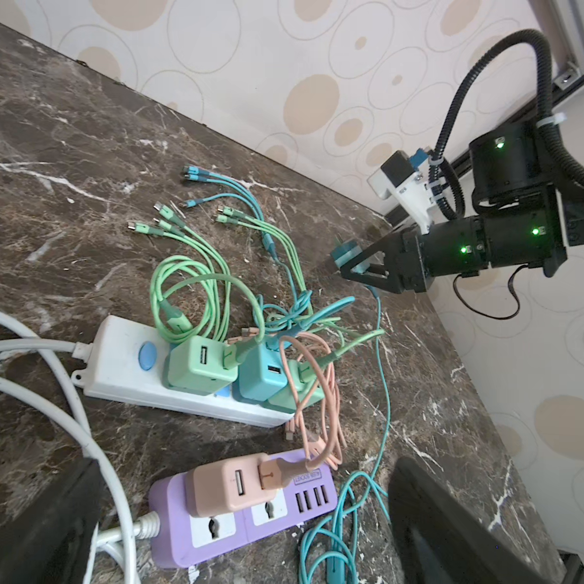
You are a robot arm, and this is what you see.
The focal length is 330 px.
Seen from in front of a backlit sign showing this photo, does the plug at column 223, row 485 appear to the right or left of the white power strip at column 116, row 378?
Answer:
right
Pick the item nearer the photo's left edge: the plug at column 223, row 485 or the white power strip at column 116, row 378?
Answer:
the white power strip
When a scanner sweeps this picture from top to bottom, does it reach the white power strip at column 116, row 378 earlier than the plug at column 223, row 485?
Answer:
yes
